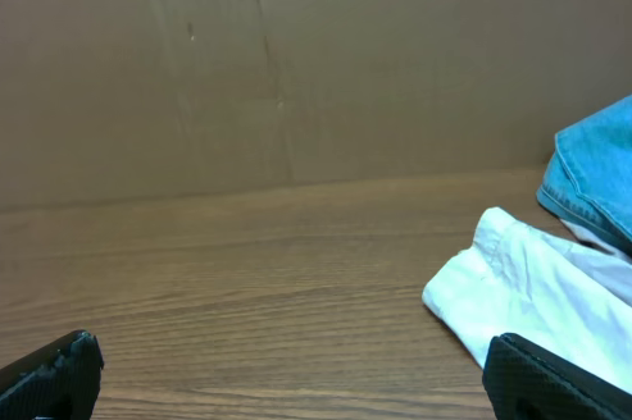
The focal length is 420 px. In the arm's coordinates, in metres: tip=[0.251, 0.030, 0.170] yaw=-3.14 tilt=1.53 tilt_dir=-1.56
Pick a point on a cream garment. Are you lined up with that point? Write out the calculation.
Cream garment: pixel (553, 309)
Spot straight below the gripper: below the picture
Gap right in the picture ≈ 0.166 m
Gap up in the picture ≈ 0.165 m
Picture right, in the arm's axes = (cos(yaw), sin(yaw)) = (cos(-3.14), sin(-3.14)) = (-1.000, -0.002)
Picture up, in the arm's axes = (-sin(yaw), cos(yaw)) = (0.002, -1.000)
Move = gap right × picture right + gap up × picture up = 0.166 × (-1.000, -0.002) + 0.165 × (0.002, -1.000) = (-0.166, -0.165) m
Target = tip + move = (0.251, 0.030) + (-0.166, -0.165) = (0.085, -0.135) m
Length of the move = √((-0.166)² + (-0.165)²) = 0.234 m
Lined up (within 0.02 m)? 0.234 ≥ 0.02, so no
